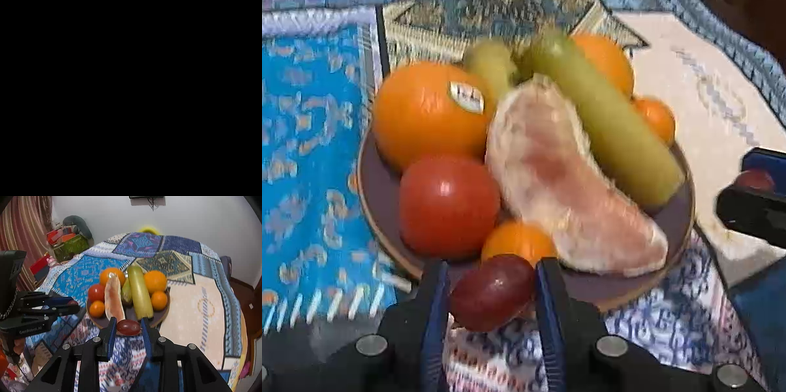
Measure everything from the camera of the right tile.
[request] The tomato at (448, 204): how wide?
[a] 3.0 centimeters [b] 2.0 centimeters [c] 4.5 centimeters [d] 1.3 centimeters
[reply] [c]
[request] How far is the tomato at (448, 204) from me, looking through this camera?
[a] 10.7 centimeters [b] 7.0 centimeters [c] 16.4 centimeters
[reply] [c]
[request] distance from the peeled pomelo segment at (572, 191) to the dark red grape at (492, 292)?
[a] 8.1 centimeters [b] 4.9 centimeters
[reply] [a]
